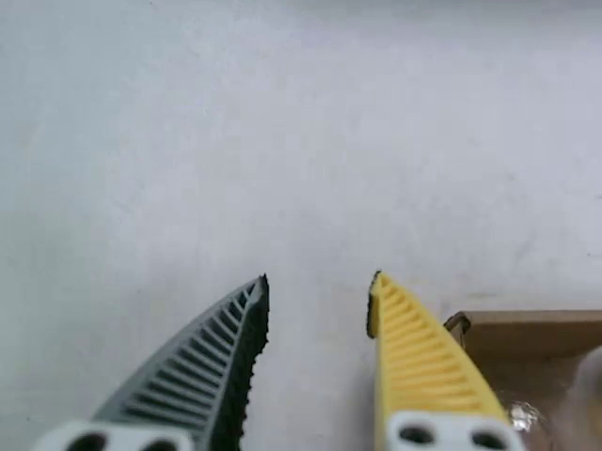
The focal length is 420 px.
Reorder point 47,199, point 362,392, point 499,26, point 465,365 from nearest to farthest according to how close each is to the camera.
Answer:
point 465,365, point 362,392, point 47,199, point 499,26

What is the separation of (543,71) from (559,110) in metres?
0.041

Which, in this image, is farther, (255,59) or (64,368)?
(255,59)

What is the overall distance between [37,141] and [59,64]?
83 millimetres

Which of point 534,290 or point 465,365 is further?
point 534,290

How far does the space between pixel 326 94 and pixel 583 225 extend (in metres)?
0.179

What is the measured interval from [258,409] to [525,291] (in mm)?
142

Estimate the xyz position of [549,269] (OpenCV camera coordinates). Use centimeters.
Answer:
(12.8, 2.2, 22.1)

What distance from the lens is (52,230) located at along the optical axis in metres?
0.241

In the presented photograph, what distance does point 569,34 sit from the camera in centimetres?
33.2

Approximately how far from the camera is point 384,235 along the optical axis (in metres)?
0.235

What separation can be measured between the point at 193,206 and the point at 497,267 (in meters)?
0.171

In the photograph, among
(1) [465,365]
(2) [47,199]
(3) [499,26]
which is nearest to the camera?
(1) [465,365]

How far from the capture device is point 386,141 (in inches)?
10.79

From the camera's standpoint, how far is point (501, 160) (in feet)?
0.861

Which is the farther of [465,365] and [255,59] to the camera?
[255,59]

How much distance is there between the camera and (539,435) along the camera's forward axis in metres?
0.175

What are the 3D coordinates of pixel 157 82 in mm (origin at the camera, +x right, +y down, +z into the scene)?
(-106, -107, 312)

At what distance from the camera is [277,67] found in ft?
1.047

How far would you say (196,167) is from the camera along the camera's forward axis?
0.265 meters

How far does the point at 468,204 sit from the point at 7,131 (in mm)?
302

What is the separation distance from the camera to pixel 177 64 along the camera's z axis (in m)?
0.323

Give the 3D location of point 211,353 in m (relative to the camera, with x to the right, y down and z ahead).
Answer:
(-0.021, 0.029, 0.096)
